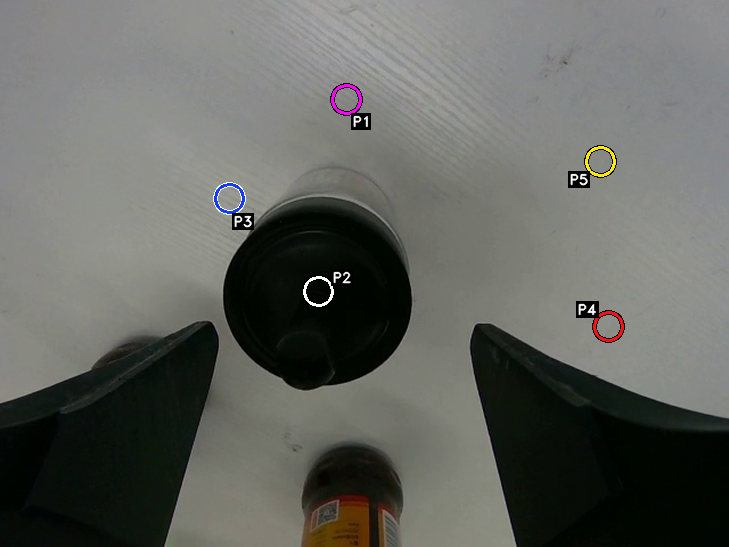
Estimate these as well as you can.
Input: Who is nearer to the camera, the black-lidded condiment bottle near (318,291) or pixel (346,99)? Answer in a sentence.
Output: The black-lidded condiment bottle near (318,291) is nearer.
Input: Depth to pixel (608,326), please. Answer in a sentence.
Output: The camera is 26.5 centimetres from pixel (608,326).
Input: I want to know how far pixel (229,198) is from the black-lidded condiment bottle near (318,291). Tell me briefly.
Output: Roughly 12.7 centimetres.
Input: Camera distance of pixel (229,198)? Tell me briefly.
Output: 24.0 centimetres or so.
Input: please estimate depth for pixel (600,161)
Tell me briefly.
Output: 23.2 centimetres.
